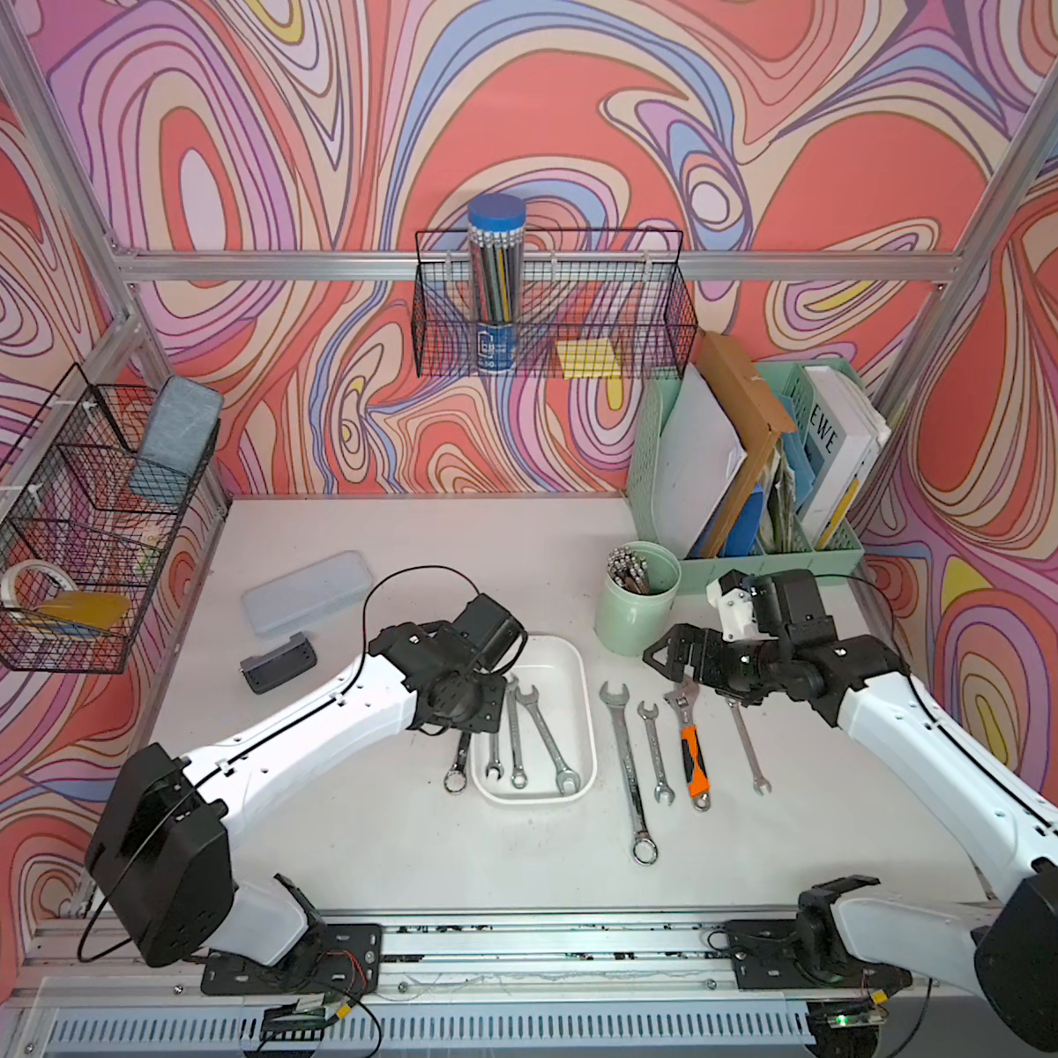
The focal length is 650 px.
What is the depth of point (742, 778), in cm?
89.7
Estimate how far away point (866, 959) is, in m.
0.616
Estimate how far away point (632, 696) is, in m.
0.964
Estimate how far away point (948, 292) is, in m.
0.927
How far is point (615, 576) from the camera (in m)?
0.900
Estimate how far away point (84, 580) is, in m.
0.763
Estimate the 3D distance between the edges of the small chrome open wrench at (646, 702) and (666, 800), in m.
0.135
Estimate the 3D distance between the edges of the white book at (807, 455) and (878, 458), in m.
0.096
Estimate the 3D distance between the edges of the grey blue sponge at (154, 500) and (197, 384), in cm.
15.7
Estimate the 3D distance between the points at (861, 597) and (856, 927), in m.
0.626
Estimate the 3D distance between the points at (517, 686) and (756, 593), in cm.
41.4
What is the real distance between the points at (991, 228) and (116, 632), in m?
1.181
